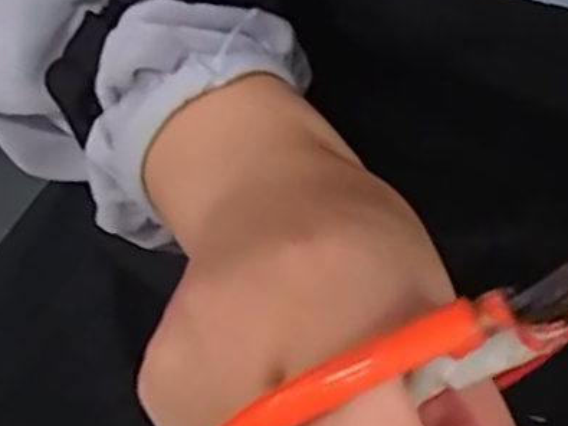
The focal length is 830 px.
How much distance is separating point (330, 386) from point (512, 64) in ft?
0.403

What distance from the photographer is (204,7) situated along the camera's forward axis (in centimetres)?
23.1

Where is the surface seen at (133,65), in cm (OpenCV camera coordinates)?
(-4.0, -3.9, 22.3)

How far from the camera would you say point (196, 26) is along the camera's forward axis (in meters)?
0.227

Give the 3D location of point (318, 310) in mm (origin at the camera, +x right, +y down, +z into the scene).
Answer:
(6, 16, 139)

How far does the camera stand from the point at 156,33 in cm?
22.1

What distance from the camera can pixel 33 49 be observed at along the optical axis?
25.3cm

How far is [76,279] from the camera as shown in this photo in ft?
1.414

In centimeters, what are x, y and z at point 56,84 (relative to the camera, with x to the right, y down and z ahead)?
(-7.0, -4.0, 25.9)

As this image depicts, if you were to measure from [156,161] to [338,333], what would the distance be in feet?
0.369

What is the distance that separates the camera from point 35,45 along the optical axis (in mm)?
253

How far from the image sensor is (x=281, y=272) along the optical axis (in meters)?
0.146

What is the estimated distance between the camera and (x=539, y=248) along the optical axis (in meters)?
0.344

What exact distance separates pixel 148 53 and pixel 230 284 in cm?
9.3

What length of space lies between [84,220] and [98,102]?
8.02 inches

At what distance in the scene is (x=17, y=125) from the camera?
28.4cm
